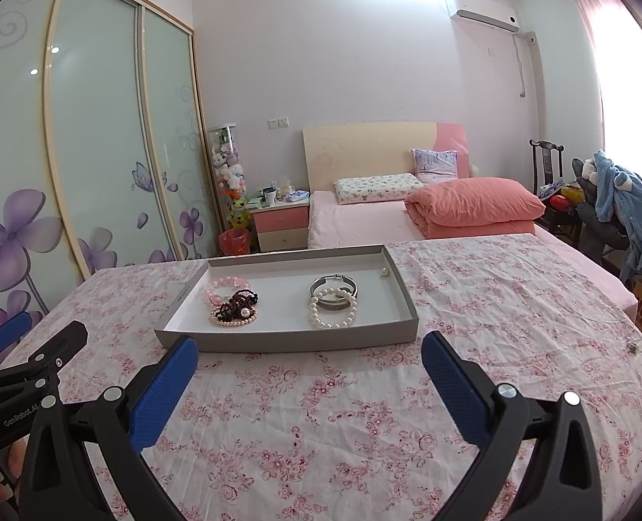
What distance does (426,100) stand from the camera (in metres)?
1.99

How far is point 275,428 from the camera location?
0.21 m

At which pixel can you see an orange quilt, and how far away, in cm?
(473,206), 110.6 cm

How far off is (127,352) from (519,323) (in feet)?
1.78

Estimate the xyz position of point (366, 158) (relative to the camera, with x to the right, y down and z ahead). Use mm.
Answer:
(395, -867, 2159)

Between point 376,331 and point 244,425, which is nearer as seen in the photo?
point 244,425

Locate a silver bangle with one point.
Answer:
[333,287]

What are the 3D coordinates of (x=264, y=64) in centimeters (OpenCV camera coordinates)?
(-47.2, -170.1, 185.4)

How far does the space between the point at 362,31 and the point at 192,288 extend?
2518 mm

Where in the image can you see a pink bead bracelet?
[223,282]

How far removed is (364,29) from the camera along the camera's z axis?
1708 millimetres

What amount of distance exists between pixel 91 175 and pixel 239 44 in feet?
5.88

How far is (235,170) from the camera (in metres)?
2.09

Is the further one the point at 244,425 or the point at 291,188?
the point at 291,188

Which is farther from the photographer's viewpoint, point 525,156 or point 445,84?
point 525,156

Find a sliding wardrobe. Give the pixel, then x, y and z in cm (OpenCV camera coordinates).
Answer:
(91, 148), at (-109.3, -53.7, 85.3)

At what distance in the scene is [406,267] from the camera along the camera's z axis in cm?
44.7

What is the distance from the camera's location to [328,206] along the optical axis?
1.89 meters

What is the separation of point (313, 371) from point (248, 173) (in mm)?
2291

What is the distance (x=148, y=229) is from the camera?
1.37 m

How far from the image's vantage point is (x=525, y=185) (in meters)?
2.30

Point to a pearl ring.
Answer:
[246,312]

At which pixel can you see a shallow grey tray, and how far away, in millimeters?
[285,340], 286 millimeters
